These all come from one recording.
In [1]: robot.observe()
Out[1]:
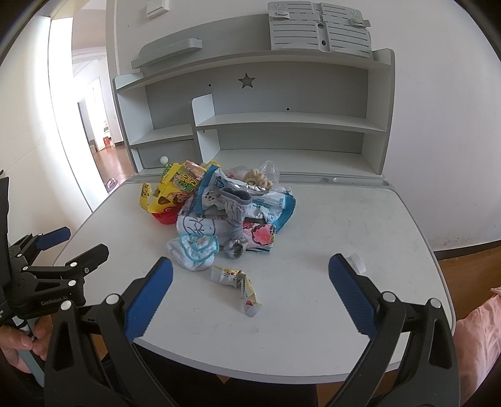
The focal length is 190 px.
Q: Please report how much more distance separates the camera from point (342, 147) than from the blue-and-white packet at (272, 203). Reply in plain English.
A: Along the optical axis, point (342, 147) is offset behind the blue-and-white packet at (272, 203) by 25.1 cm.
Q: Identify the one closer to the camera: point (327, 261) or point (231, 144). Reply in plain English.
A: Out of point (327, 261) and point (231, 144), closest to the camera is point (327, 261).
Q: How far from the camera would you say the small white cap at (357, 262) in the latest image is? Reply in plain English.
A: Along the camera's viewing axis, the small white cap at (357, 262) in the latest image is 22.4 cm out.
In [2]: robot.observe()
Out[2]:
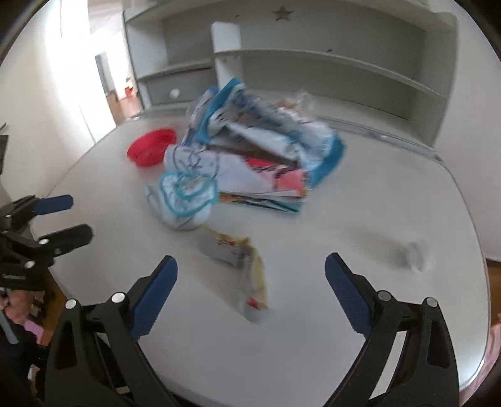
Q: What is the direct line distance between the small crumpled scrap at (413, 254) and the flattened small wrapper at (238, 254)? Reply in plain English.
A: From the small crumpled scrap at (413, 254) to the flattened small wrapper at (238, 254) it is 16.8 cm.
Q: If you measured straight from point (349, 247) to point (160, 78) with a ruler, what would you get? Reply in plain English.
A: The Euclidean distance from point (349, 247) to point (160, 78) measures 54.1 cm.
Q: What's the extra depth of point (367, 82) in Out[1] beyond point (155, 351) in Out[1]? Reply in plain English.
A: Taking point (155, 351) in Out[1] as the reference, point (367, 82) in Out[1] is farther away by 24.3 cm.
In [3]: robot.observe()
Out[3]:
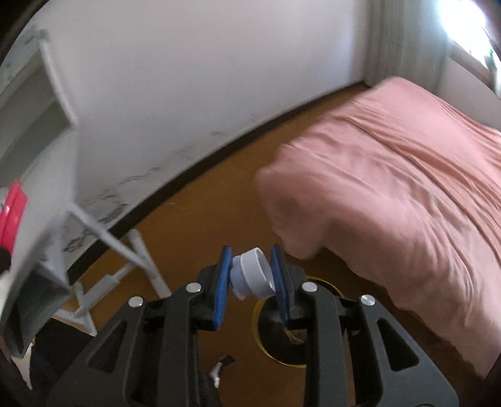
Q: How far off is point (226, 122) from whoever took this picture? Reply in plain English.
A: The distance between the camera and point (226, 122) comes out to 100.4 cm.
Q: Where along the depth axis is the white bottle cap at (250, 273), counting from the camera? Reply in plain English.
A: The white bottle cap at (250, 273) sits 9.7 cm from the camera.
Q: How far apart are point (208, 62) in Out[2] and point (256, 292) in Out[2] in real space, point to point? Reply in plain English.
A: Straight-line distance, point (208, 62) in Out[2] to point (256, 292) in Out[2]: 42.0 cm.
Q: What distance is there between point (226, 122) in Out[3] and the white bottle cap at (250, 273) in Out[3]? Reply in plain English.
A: The 3D distance between point (226, 122) in Out[3] and the white bottle cap at (250, 273) in Out[3] comes to 104.5 cm.
